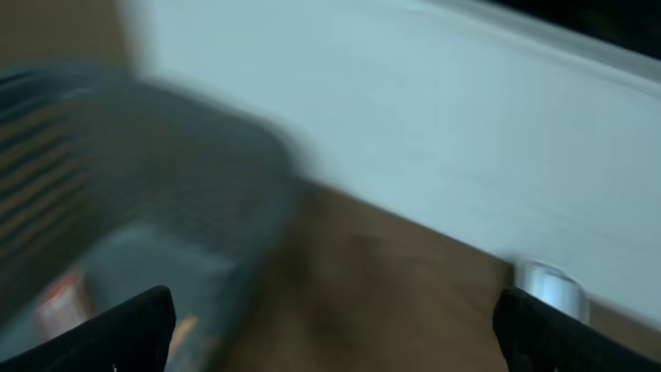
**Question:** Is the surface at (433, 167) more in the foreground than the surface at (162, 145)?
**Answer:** No.

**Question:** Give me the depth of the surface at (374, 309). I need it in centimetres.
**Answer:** The surface at (374, 309) sits about 52.1 centimeters away.

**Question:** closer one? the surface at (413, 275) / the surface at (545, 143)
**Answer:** Going with the surface at (545, 143).

